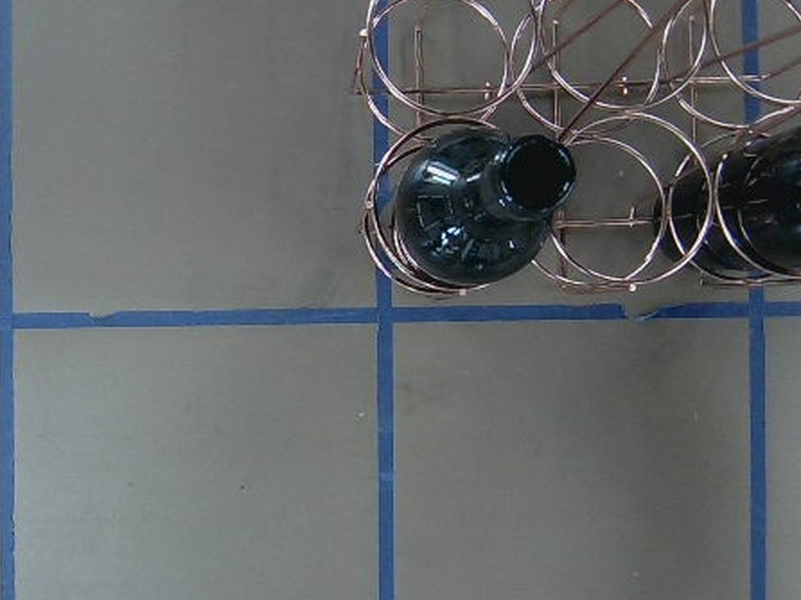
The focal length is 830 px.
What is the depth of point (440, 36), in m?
0.533
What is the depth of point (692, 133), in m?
0.529
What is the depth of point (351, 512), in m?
0.534
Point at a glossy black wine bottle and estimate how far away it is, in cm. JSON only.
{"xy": [482, 191], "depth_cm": 30.1}
